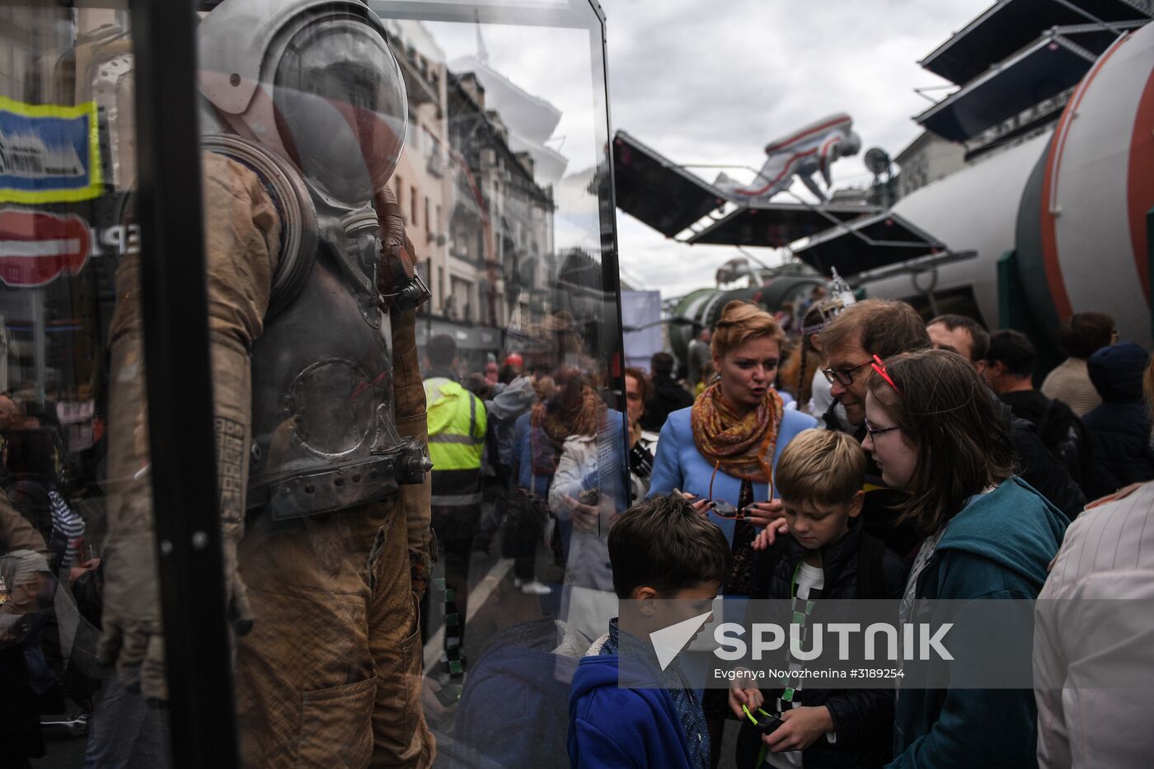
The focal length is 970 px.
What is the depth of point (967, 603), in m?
2.072
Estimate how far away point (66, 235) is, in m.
2.390
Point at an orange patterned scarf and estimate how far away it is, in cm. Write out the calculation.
Pixel: (738, 434)
Edges: (694, 405), (772, 457)
Size in the image = √((772 − 694)² + (457 − 405)²) = 94 px
Physical size ≈ 32.0 cm
Distance from the camera = focal length × physical size ÷ size in the image = 970 × 32.0 ÷ 94 = 330.2 cm
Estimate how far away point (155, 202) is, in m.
1.563
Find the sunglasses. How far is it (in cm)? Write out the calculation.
Pixel: (726, 506)
Edges: (713, 504), (772, 486)
Size in the image = √((772 − 713)² + (504 − 486)²) = 62 px
Physical size ≈ 20.0 cm
Distance from the camera = focal length × physical size ÷ size in the image = 970 × 20.0 ÷ 62 = 312.9 cm
